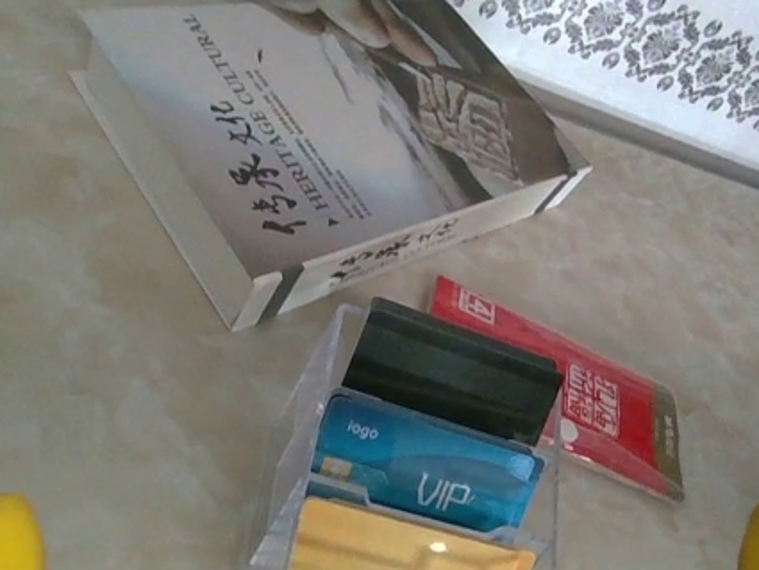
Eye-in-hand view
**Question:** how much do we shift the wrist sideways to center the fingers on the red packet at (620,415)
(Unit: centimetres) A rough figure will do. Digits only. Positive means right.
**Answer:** 13

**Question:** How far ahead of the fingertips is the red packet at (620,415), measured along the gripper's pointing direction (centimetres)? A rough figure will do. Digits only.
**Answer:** 24

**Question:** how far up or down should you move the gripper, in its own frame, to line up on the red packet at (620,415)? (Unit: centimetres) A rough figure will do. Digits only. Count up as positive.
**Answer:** -16

